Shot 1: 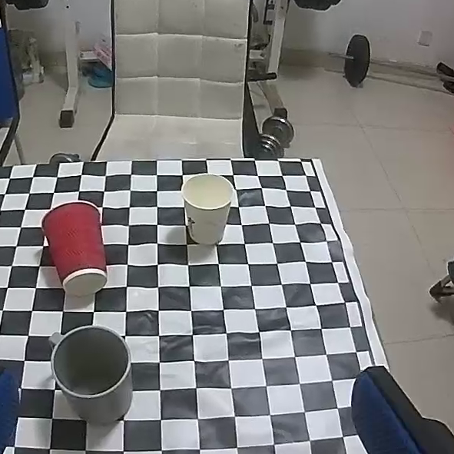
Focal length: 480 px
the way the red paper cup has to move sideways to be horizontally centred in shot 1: right.
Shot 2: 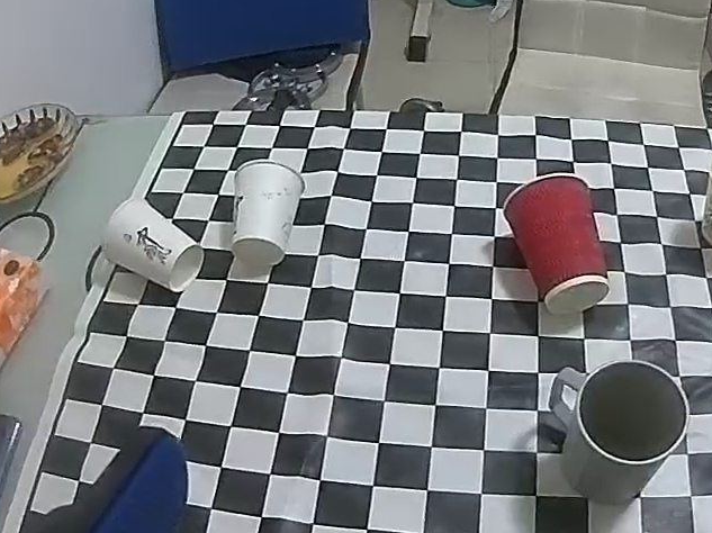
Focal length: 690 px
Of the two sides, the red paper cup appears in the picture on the right.
